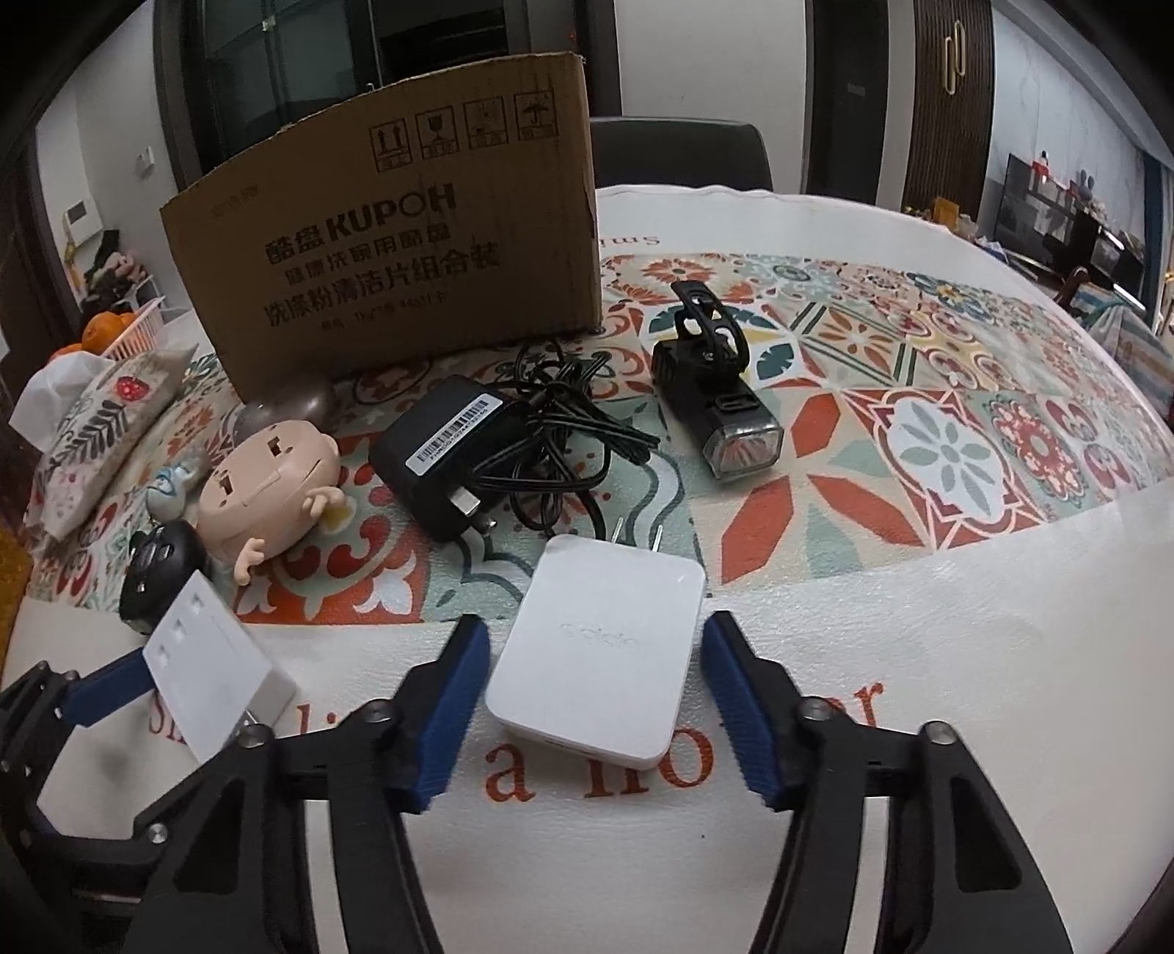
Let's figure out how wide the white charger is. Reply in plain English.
The white charger is approximately 0.042 m in width.

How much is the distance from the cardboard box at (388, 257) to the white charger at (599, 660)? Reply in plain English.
The cardboard box and the white charger are 0.192 m apart.

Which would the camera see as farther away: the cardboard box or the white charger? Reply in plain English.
Comparing the cardboard box with the white charger, the object at greater depth is the cardboard box.

